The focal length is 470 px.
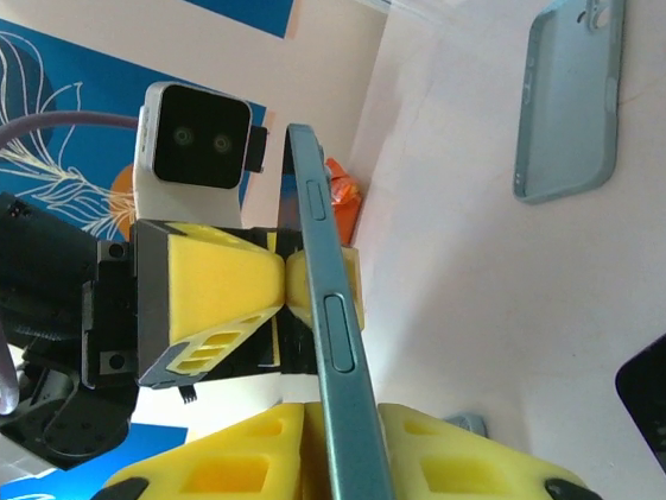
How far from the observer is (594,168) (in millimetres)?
275

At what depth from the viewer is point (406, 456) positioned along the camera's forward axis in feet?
0.228

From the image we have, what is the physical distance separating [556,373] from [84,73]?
0.691 metres

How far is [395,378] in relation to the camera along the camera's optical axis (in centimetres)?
43.3

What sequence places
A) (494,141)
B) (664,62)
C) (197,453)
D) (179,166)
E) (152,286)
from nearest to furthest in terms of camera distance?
(197,453), (152,286), (179,166), (664,62), (494,141)

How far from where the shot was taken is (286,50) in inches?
29.01

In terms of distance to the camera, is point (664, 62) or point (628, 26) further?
point (628, 26)

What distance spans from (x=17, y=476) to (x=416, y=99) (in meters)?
0.499

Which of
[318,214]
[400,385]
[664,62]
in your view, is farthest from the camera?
[400,385]

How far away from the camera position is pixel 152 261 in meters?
0.158

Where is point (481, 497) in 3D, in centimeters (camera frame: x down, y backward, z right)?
(3.2, -5.9, 1.9)

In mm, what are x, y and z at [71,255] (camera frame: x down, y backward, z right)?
(3, -240, -134)

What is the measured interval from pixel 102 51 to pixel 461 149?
531 millimetres

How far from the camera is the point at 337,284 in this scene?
89mm

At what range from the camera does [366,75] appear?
30.83 inches

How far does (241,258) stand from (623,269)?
0.209 m

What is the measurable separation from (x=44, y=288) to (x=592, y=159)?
31.3 centimetres

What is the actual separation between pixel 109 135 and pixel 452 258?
1.752ft

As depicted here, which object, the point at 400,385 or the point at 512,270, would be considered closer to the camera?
the point at 512,270

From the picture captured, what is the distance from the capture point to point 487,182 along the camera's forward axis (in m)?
0.374

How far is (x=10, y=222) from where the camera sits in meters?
0.227

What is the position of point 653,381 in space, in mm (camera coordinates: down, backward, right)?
(60, -206, 145)

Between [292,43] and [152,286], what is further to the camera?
[292,43]
